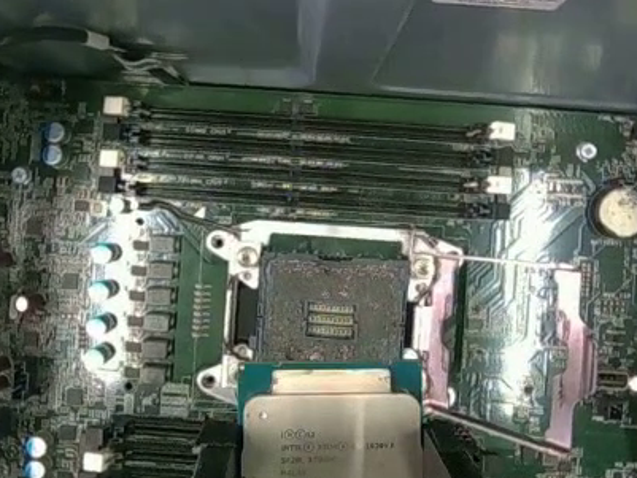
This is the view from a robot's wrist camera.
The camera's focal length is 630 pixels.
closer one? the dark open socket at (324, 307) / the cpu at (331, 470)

the cpu

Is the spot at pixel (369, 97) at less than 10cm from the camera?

no

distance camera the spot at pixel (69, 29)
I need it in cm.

19.8cm

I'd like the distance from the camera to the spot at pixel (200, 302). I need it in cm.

25.5cm

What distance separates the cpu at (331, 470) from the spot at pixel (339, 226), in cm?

11.9cm

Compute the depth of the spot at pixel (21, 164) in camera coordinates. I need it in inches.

9.9in

